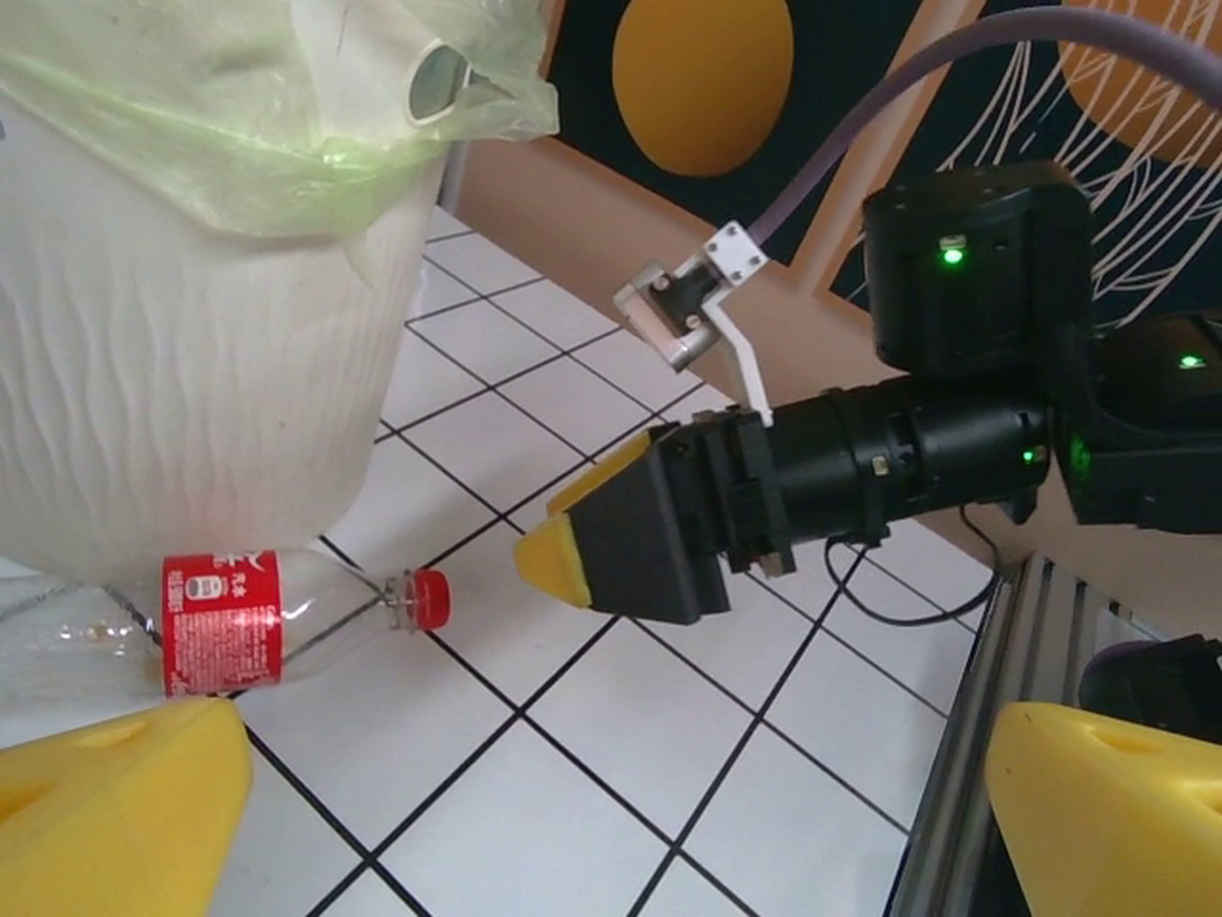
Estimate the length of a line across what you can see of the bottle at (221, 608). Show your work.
Real span ≈ 5.9 cm
Endpoints: (217, 556), (229, 691)
Span in pixels = √((229 − 217)² + (691 − 556)²) = 136 px
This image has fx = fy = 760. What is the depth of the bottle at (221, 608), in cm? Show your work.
Depth = focal length × real span ÷ span in pixels = 760 × 5.9 ÷ 136 = 33.0 cm
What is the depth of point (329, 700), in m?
0.362
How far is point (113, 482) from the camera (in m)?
0.324
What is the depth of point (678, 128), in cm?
70.1
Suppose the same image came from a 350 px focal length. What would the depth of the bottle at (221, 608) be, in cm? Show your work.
Depth = focal length × real span ÷ span in pixels = 350 × 5.9 ÷ 136 = 15.2 cm
